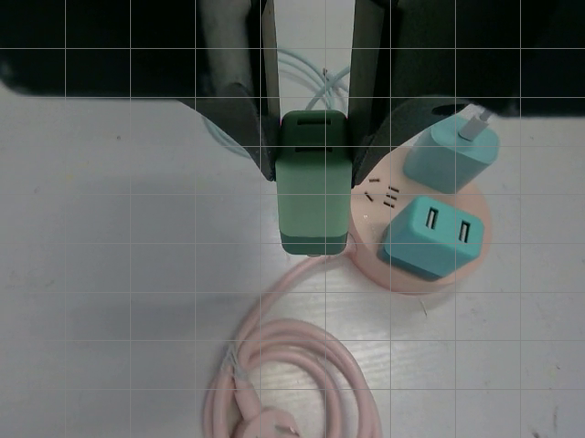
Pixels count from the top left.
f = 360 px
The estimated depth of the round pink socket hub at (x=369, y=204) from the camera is 0.236 metres.
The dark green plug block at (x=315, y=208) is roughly 0.025 metres across.
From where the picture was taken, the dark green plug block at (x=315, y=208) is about 0.128 metres away.
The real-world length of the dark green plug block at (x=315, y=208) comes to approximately 0.055 metres.
